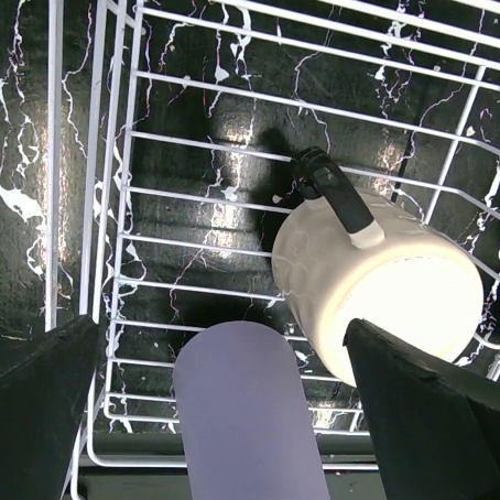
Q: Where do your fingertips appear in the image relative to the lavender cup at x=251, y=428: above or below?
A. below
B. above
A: B
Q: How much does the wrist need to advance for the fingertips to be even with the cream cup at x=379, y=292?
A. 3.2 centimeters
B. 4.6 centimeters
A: A
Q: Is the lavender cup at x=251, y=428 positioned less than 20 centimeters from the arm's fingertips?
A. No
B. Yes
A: B
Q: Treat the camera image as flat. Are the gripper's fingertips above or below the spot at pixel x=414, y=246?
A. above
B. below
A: B
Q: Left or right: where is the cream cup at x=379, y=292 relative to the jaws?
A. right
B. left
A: A
